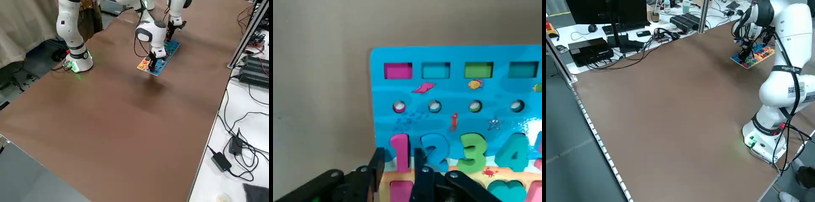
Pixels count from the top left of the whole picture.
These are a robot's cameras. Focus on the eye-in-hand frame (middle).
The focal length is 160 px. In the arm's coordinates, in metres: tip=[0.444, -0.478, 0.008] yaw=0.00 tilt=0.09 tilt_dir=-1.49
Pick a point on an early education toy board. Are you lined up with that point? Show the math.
Early education toy board: at (462, 54)
Where the gripper would land: (400, 151)
Offset right in the image ~ 0.058 m
Offset up in the image ~ 0.093 m
Image right, in the arm's axes = (cos(yaw), sin(yaw)) = (cos(0.00), sin(0.00)) = (1.000, 0.000)
Image up, in the arm's axes = (-sin(yaw), cos(yaw)) = (0.000, 1.000)
Move = offset right * image right + offset up * image up = 0.058 * (1.000, 0.000) + 0.093 * (0.000, 1.000) = (0.058, 0.093) m
Goal = tip + move = (0.444, -0.478) + (0.058, 0.093) = (0.502, -0.385) m
Distance to move = sqrt(0.058**2 + 0.093**2) = 0.110 m
Lined up (within 0.02 m)? 0.110 >= 0.02, so no
